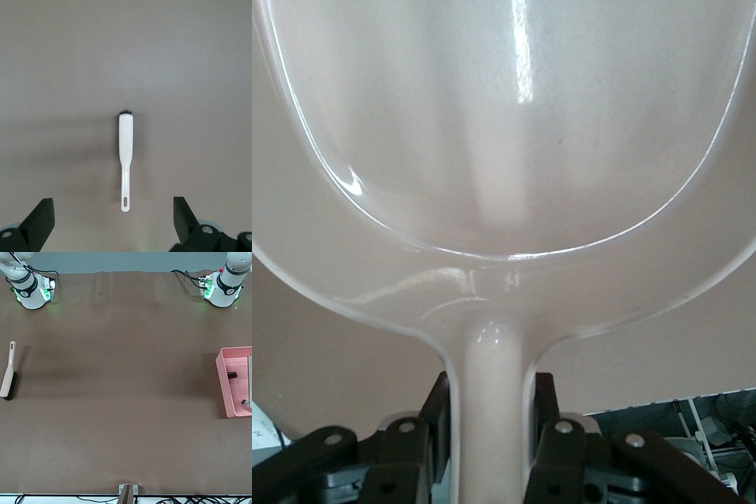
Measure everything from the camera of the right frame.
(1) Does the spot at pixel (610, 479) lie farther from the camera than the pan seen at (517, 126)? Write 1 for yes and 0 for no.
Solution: 0
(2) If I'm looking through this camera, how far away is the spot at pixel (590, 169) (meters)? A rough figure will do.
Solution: 0.18 m
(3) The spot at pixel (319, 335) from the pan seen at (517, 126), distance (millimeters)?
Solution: 450 mm
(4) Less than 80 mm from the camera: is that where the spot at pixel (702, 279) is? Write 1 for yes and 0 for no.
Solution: 0
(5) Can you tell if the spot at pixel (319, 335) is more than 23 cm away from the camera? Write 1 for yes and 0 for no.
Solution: 1
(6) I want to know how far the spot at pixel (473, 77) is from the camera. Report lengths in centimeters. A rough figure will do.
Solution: 18 cm
